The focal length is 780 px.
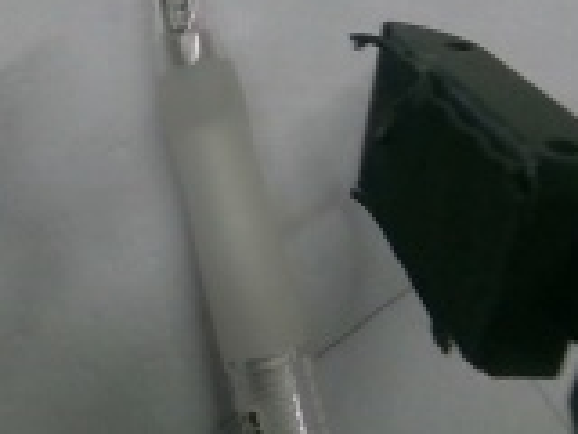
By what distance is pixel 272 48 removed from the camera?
0.369 feet

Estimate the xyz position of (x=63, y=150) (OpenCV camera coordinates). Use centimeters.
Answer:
(-3.1, -0.9, 10.6)

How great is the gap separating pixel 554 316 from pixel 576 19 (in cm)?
5.5

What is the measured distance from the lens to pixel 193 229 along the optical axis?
0.352ft

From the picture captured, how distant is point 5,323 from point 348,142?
0.178 feet

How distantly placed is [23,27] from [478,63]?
6.0 cm

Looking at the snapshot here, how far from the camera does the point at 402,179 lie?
0.097 meters

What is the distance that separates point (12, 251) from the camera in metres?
0.104

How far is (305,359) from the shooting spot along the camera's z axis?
10.6cm

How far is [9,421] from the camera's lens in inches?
4.04

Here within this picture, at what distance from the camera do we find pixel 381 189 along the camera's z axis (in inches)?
4.03

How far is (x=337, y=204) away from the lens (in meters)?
0.114

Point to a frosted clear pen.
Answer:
[243,265]

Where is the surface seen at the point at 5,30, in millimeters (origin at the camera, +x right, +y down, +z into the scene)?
(-40, -26, 104)

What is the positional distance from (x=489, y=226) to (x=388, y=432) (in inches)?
1.72
